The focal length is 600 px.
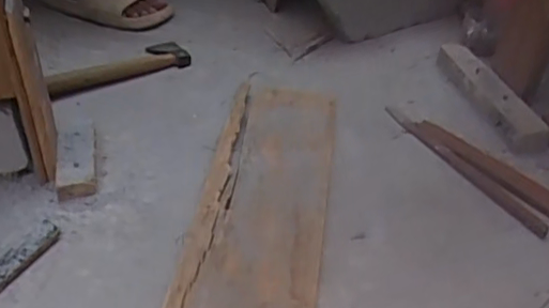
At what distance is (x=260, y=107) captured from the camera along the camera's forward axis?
3.217ft

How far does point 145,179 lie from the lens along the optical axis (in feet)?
2.880

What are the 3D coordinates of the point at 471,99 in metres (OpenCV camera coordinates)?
(0.330, -0.090, 1.009)

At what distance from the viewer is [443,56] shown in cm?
109.2

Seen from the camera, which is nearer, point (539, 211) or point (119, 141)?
point (539, 211)

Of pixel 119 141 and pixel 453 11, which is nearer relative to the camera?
pixel 119 141

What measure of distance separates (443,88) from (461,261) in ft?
1.210

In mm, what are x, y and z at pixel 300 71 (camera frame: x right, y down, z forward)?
(47, -151, 1105)

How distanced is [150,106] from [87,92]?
11.4 cm

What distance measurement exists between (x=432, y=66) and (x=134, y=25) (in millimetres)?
608

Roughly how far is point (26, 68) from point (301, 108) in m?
0.427

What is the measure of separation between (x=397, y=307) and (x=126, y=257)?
0.341 meters

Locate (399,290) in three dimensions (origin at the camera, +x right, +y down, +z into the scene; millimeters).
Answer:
(154, 168, 740)

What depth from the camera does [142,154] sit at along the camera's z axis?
91.8 centimetres

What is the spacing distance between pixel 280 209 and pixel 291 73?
367 mm

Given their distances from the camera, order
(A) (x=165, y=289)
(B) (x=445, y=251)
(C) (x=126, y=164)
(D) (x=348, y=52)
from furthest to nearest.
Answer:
1. (D) (x=348, y=52)
2. (C) (x=126, y=164)
3. (B) (x=445, y=251)
4. (A) (x=165, y=289)

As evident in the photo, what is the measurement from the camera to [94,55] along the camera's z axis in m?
1.173

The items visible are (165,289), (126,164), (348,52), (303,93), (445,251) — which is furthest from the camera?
(348,52)

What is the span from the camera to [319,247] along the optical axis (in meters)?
0.761

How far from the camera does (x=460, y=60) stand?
42.26 inches

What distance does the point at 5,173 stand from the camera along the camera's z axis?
2.808 ft

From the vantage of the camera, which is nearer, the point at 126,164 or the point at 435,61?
the point at 126,164

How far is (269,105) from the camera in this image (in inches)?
38.92
